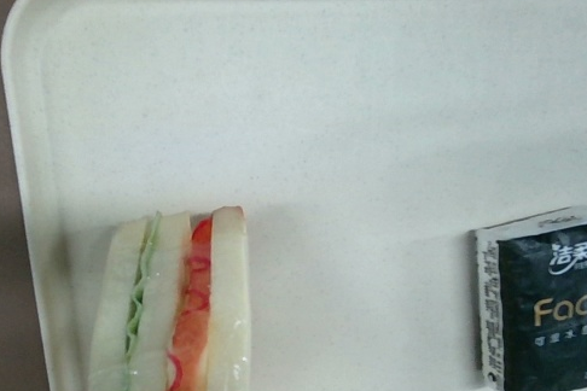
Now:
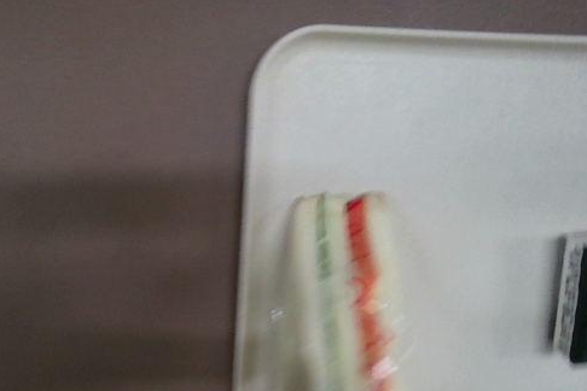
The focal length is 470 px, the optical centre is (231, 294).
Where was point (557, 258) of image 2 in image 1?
[469, 262]
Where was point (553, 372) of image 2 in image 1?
out of view
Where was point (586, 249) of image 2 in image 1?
[502, 247]
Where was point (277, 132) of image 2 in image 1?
[59, 124]
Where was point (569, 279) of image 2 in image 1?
[488, 289]
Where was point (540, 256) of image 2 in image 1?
[448, 261]
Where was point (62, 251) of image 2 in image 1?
out of view
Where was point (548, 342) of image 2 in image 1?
[477, 372]
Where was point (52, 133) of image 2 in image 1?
out of view
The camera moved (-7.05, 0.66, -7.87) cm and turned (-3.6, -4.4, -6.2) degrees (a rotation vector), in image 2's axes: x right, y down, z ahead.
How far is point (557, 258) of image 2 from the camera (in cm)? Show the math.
In image 1: (469, 262)
Lens distortion: small
Without the rotation = (469, 262) rotated by (3.6, 4.4, 6.2) degrees = (521, 259)
Parallax in x = 521 - 557 = -36 px
Pixels from centre = 521 - 231 = 290 px
Depth = (focal length * move right - pixels from centre * move ahead) / parallax = (470 * (-7.05) - 290 * (-7.87)) / (-36) = (-3313.5 - (-2282.3)) / (-36) = -1031.2 / (-36) = 28.6 cm
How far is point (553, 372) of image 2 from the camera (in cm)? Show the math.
In image 1: out of view, so can't triangulate
Depth by eye ~ 30.2 cm
